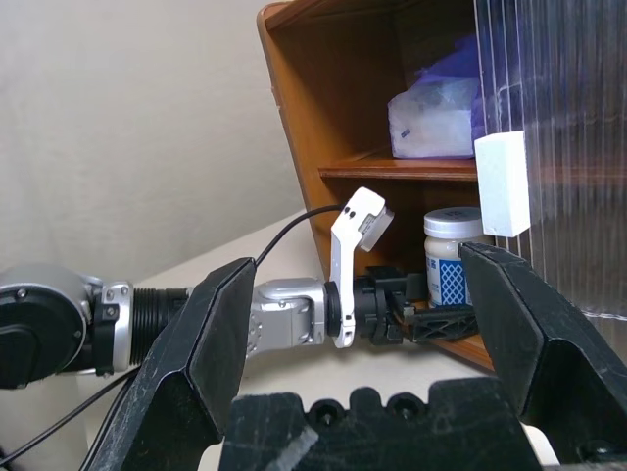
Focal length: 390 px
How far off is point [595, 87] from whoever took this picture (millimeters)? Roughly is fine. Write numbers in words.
one hundred eighty-one millimetres

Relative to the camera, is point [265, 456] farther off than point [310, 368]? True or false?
false

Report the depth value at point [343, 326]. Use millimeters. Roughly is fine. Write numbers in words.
three hundred thirteen millimetres

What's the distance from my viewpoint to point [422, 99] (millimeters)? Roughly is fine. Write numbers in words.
two hundred ninety millimetres

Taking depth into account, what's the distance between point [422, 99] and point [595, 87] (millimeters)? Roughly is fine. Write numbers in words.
one hundred twenty-three millimetres

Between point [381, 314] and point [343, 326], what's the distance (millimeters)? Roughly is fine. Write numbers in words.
thirty-two millimetres

